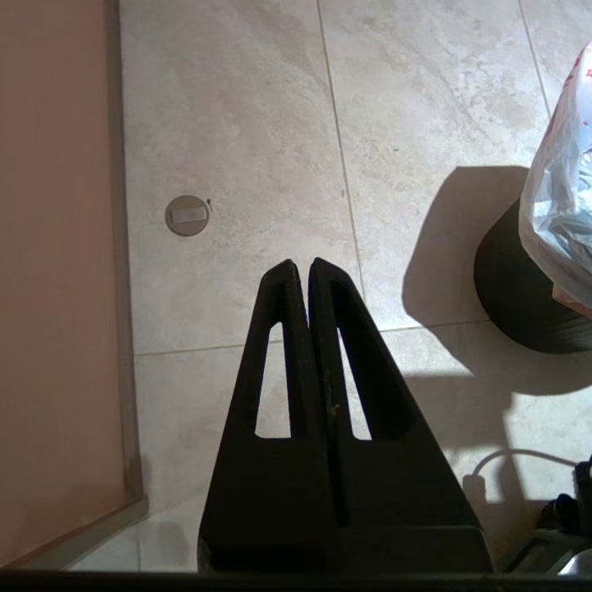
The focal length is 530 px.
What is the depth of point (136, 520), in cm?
59.2
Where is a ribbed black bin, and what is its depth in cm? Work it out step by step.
Position in the image: (538, 321)
Endpoints: (484, 237), (582, 350)
Size in the image = √((582 - 484)² + (350 - 237)²) = 150 px
True size ≈ 17.8 cm
Depth = focal length · true size / size in the image = 530 · 17.8 / 150 = 62.9 cm
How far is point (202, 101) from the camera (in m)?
0.774
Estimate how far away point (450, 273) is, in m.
0.702
